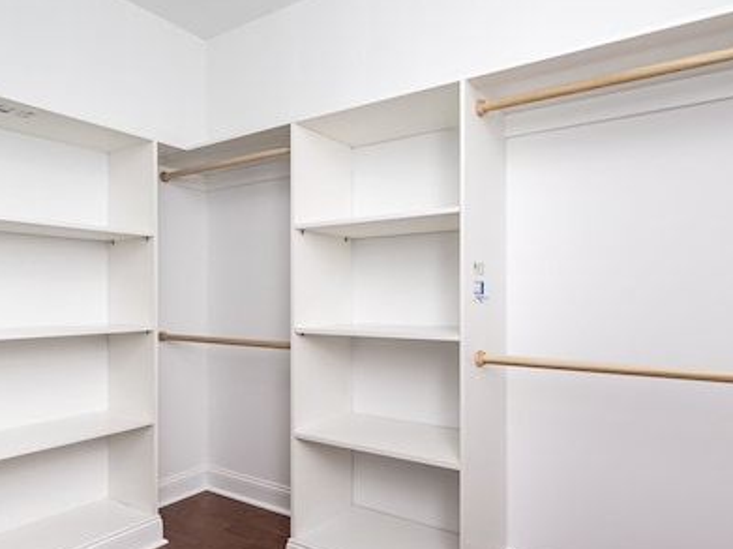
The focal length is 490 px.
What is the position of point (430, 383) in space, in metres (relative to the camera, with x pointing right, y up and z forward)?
(0.30, -0.50, 2.17)

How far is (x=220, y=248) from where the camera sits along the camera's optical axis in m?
3.08

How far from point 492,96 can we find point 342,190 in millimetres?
842

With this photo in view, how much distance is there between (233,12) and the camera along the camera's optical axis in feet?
9.56

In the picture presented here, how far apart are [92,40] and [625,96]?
2.59 m

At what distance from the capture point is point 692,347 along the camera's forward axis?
1560mm

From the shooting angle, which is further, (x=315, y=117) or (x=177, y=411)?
(x=177, y=411)

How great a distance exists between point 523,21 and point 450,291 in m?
1.15

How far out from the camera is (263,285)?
285cm

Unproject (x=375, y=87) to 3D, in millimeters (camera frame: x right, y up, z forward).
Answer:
(62, 908, 2426)

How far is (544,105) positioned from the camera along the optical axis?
73.6 inches

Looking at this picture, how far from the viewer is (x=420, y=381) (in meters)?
2.20

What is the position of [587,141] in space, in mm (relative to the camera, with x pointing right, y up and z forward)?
(850, 503, 1802)

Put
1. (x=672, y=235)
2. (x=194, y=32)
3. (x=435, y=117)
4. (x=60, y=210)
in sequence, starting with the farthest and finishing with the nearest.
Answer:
1. (x=194, y=32)
2. (x=60, y=210)
3. (x=435, y=117)
4. (x=672, y=235)

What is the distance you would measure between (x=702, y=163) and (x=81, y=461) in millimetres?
3057

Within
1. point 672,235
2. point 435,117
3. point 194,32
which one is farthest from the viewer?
point 194,32

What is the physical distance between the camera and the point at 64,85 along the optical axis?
2.58 meters

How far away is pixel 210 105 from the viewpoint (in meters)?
3.20

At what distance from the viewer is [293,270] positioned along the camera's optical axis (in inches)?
84.3

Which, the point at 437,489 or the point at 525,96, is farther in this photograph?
the point at 437,489

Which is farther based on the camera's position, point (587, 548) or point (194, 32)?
point (194, 32)

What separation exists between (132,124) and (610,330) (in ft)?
8.70

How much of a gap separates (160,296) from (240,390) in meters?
0.71
